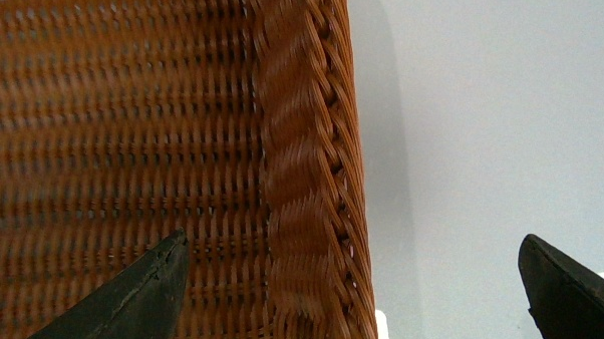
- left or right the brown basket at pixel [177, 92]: left
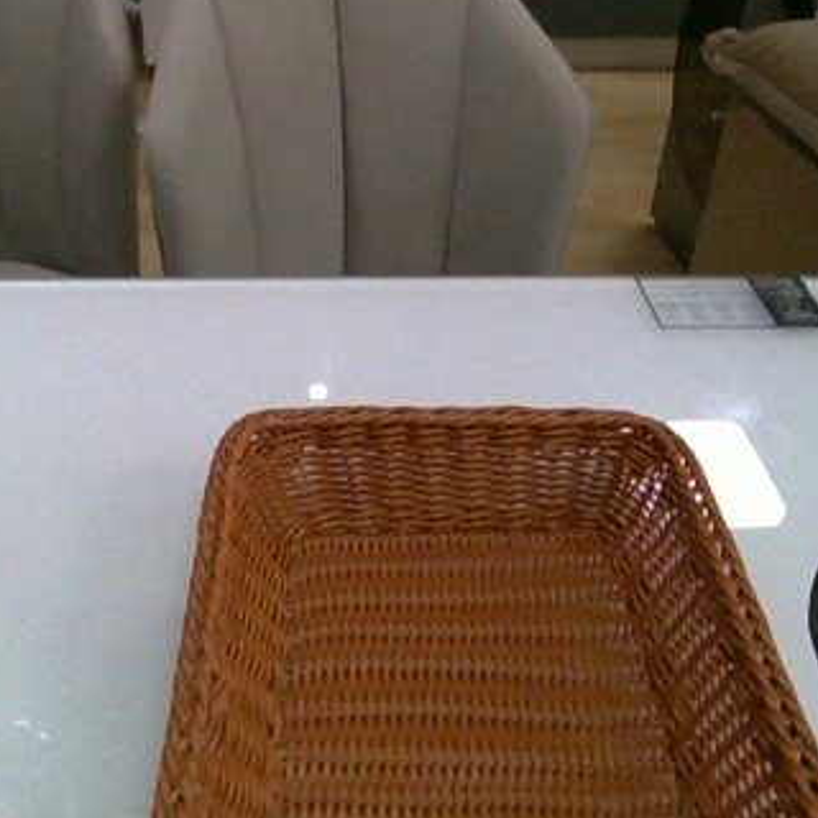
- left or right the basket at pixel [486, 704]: right
